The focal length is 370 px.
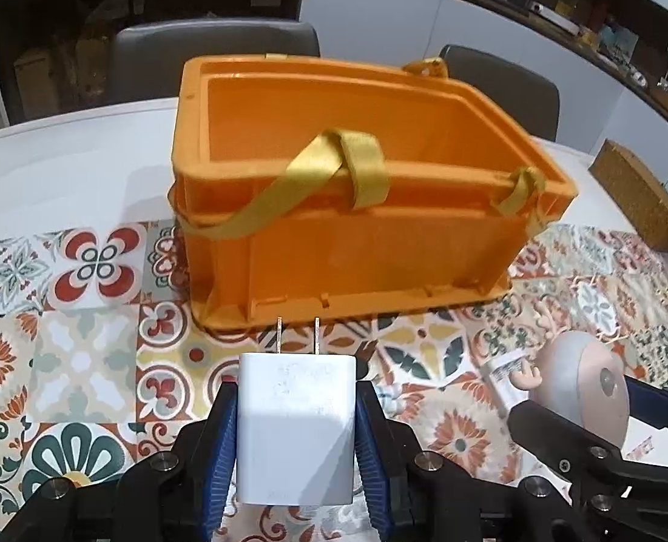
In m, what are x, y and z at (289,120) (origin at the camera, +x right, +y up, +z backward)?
(-0.040, 0.145, -0.336)

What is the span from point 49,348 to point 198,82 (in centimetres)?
23.5

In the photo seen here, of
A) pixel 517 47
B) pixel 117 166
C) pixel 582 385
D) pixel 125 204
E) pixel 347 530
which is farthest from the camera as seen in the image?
pixel 517 47

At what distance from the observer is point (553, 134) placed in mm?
762

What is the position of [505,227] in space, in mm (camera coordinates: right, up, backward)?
(133, 35, -268)

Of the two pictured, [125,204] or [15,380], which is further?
[125,204]

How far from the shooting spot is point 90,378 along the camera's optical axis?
0.222 m

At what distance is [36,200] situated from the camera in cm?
32.3

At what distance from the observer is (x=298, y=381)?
0.346 ft

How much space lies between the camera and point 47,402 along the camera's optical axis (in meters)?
0.200

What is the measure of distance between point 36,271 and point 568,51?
1652mm

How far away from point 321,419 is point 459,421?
207 mm

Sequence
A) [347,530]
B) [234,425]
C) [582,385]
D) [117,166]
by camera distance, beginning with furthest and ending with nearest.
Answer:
[117,166] → [347,530] → [582,385] → [234,425]

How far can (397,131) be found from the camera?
0.378 meters

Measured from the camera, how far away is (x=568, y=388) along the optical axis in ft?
0.418

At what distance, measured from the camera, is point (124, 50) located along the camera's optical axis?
1.540 ft

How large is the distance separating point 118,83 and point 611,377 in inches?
27.94

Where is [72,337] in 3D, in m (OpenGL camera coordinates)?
(-0.205, -0.050, -0.238)

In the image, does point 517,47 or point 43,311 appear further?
point 517,47

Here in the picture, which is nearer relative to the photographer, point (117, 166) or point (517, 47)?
point (117, 166)

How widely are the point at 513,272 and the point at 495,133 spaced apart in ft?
0.521

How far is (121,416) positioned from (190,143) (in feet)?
0.606

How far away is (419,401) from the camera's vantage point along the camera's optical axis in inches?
10.63
